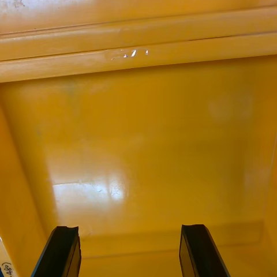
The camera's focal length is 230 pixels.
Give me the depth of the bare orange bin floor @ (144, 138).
Roughly 25.7 cm.
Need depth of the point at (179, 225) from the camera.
Roughly 31.6 cm.
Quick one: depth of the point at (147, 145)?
Roughly 26.2 cm.
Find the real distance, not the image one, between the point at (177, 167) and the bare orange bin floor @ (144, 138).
Roughly 5.6 cm.
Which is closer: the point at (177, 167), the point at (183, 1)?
The point at (183, 1).
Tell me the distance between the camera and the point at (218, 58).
Roughly 16.0 cm.
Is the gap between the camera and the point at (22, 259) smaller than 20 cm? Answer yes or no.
No.
